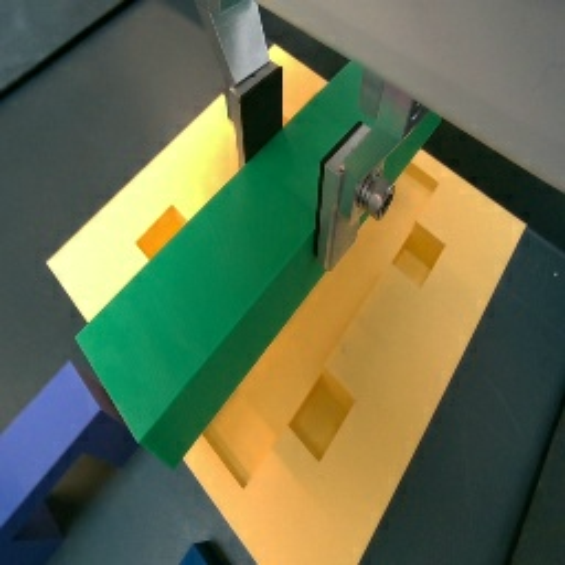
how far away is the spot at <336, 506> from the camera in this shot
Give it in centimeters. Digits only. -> 17.1
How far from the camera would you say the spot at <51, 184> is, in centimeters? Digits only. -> 32.1
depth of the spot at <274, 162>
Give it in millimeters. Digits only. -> 141
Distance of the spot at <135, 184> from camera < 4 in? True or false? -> false
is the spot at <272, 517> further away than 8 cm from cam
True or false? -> true
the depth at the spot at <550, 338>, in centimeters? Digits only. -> 25.9
